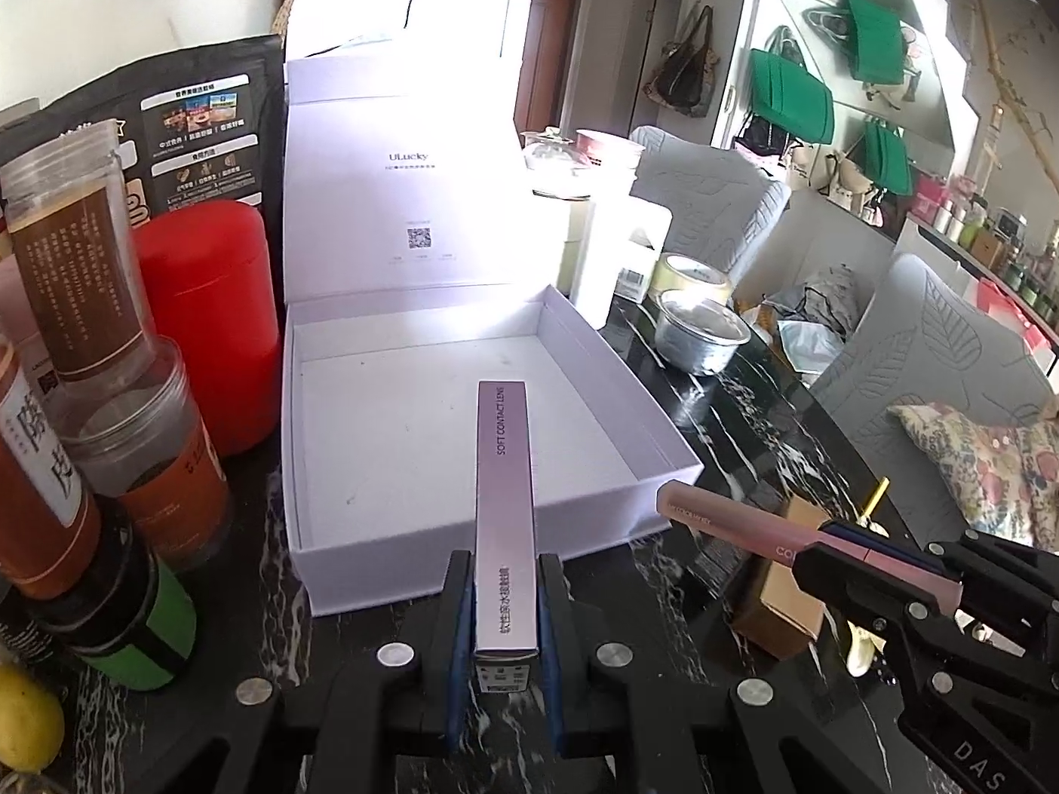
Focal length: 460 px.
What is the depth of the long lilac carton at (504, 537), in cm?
11.5
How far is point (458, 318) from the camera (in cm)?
37.9
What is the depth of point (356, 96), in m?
0.34
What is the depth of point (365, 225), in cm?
33.4
